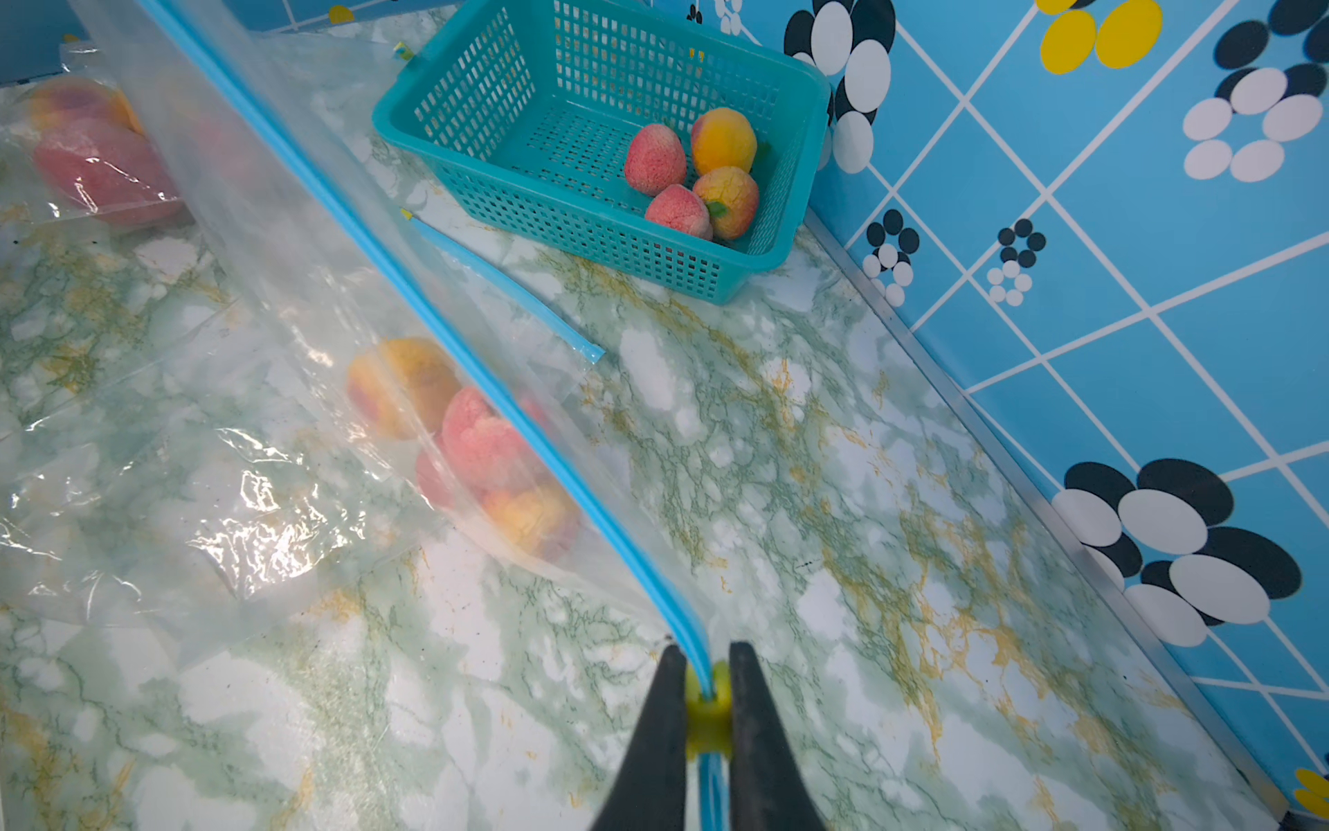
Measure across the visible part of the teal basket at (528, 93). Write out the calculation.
Physical size ~ 36.0 cm
Edges: (411, 59), (806, 199)
Size in pixels = sqrt((806 - 411)**2 + (199 - 59)**2) = 419 px
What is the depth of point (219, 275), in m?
0.402
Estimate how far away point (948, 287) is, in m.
0.453
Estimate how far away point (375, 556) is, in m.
0.338
